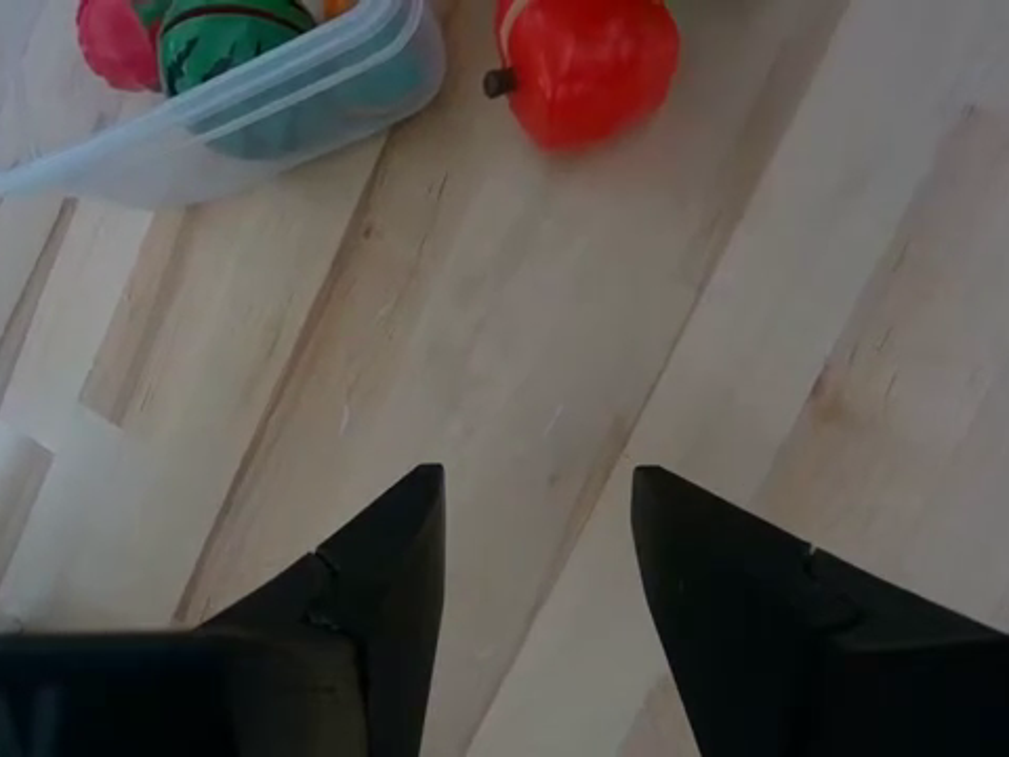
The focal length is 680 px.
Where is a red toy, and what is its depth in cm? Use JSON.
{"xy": [585, 68], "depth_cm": 21.7}
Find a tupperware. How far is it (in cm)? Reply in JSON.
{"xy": [162, 146], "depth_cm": 22.7}
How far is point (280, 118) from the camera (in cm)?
23.4
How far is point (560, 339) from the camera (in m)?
0.256
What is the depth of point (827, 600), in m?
0.063
